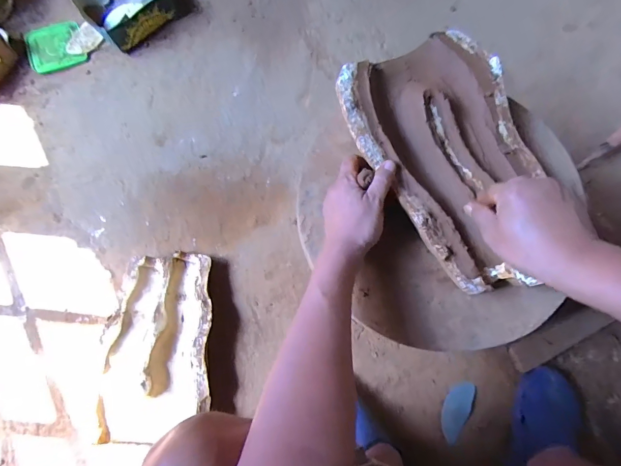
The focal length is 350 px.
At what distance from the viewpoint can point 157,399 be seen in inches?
25.82

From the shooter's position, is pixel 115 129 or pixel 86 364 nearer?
pixel 86 364

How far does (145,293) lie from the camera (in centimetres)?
71.1

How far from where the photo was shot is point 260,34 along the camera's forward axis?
88.7cm

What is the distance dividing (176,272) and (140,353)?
6.46 inches

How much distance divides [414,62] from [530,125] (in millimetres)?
199

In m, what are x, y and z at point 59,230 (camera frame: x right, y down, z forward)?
(-0.544, -0.006, 0.759)

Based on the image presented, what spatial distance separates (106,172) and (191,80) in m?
0.30

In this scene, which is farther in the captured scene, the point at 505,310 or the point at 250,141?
the point at 250,141

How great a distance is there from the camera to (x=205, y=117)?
0.83m

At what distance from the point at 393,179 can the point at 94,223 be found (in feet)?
2.17

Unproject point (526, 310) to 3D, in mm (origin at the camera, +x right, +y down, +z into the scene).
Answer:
(283, 101, 458)

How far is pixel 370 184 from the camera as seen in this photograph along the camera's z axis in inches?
16.31

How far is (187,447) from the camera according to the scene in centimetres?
29.2

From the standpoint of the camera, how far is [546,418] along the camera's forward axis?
644 millimetres

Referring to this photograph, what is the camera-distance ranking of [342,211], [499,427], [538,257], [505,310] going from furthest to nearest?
[499,427] > [505,310] > [342,211] > [538,257]

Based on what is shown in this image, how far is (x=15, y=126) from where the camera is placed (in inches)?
31.83

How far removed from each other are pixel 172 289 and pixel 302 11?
2.496 feet

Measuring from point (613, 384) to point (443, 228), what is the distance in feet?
1.92

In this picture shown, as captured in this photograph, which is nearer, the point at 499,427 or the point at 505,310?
the point at 505,310

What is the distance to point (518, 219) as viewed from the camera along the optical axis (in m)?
0.34

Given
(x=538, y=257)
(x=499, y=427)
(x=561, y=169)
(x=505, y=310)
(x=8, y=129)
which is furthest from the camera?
(x=8, y=129)

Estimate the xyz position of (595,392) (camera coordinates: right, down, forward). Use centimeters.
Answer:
(56.3, 31.5, 69.3)
